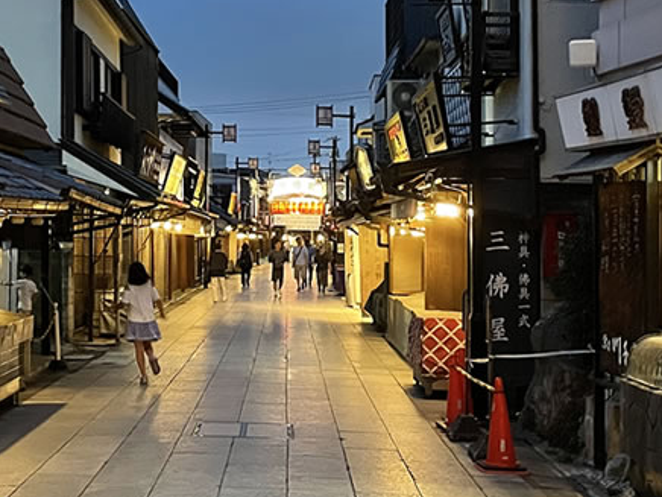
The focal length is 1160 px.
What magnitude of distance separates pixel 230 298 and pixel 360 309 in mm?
9406

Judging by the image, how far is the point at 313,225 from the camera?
65.9 metres

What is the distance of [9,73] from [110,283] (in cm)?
1041

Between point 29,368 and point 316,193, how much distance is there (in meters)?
47.6

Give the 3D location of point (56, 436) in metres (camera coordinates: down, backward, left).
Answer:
(2.34, -14.57, 3.42)

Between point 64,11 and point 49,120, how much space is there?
7.88 ft

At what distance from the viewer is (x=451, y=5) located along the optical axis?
60.3ft

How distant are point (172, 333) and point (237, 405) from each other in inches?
520

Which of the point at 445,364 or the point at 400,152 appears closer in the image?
the point at 445,364

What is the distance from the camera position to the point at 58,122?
25109 mm

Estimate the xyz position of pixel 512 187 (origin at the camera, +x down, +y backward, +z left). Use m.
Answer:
(-0.87, -16.73, -2.59)

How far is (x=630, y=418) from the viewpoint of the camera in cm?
1170

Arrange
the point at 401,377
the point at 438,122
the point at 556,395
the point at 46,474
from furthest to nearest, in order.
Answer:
the point at 401,377, the point at 438,122, the point at 556,395, the point at 46,474

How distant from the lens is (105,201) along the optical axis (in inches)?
830

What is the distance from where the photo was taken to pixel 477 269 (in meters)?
16.5

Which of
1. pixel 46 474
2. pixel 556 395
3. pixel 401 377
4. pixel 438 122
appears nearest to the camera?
pixel 46 474

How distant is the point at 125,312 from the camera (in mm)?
27505

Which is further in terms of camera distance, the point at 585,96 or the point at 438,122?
the point at 438,122

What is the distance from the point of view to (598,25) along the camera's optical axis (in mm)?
15720

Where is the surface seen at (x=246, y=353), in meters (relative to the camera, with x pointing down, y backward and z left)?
(2.23, -25.06, 1.81)

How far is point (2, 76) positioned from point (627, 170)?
12258 millimetres

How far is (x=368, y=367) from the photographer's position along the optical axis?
22937mm

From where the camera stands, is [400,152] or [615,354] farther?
[400,152]
